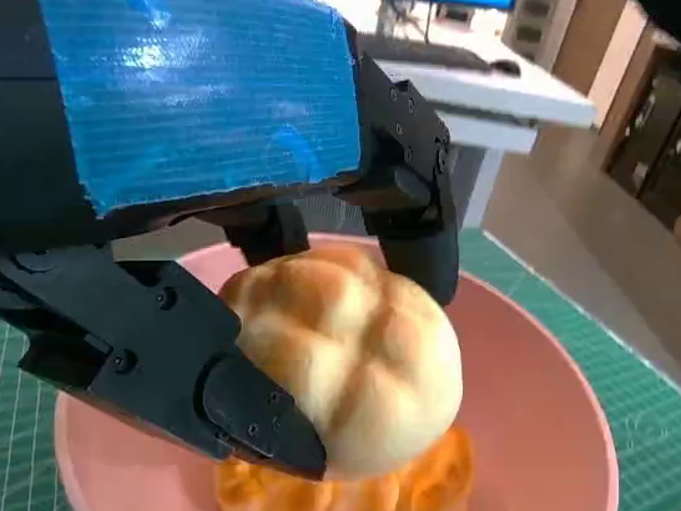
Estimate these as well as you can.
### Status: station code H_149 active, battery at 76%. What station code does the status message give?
The station code is H_149.

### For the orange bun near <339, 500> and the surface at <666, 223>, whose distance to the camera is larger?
surface at <666, 223>

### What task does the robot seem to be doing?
Picking up or placing a bun

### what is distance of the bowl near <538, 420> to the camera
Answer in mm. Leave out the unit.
201

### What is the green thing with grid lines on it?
It looks like a cutting mat.

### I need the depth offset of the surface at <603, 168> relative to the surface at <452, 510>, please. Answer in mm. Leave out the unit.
2797

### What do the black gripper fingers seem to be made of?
They seem to be made of hard plastic or metal held together with screws.

